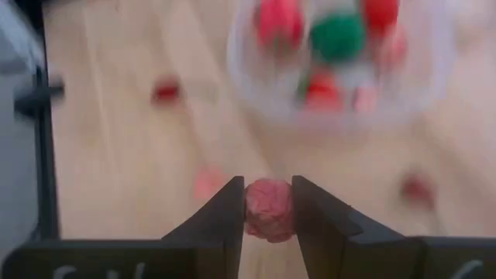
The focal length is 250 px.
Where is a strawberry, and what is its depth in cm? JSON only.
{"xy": [280, 23], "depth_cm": 21.6}
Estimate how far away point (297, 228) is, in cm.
9.3
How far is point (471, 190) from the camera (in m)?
0.183
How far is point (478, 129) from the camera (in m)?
0.198
